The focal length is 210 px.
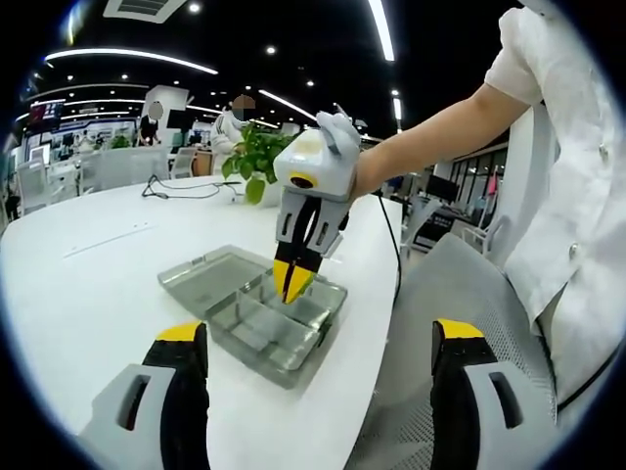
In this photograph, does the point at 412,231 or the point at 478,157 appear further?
the point at 478,157

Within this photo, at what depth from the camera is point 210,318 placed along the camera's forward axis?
0.179 metres

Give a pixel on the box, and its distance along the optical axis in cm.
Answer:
[230, 318], 22.0 cm

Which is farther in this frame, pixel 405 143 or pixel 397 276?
pixel 397 276

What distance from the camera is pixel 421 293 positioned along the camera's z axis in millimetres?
309

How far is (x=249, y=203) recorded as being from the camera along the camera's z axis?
675mm

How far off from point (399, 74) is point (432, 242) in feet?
9.478

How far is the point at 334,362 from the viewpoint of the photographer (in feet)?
0.683

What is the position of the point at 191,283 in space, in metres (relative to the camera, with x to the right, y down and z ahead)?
(-0.175, 0.068, 0.240)

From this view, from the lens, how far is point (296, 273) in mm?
214

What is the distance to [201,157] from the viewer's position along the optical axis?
3.598m

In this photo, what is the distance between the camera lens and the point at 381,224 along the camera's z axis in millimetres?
867

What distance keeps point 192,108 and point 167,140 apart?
140.7 cm

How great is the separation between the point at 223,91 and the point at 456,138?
5539 millimetres

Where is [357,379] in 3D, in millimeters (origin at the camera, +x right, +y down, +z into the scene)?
(45, 165, 188)

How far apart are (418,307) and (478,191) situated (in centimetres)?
520.9

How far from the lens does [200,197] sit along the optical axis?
0.704 metres

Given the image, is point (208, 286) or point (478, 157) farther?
point (478, 157)
